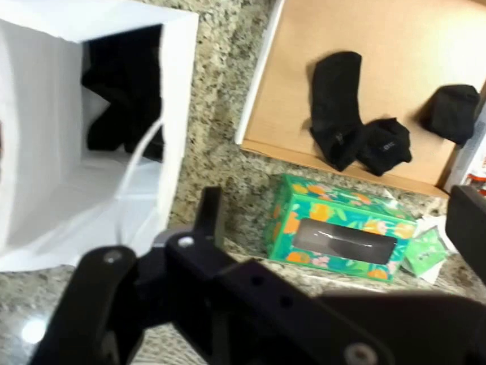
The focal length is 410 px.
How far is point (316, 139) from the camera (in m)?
0.700
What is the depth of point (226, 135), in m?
0.688
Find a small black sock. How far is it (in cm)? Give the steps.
Pixel: (447, 120)
Edge pixels: (442, 137), (465, 85)
Size in pixels = √((465 − 442)² + (137 − 85)²) = 57 px
True size ≈ 9.6 cm
Distance from the camera = focal length × true size / size in pixels = 410 × 9.6 / 57 = 69.1 cm
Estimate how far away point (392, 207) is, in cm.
73.1
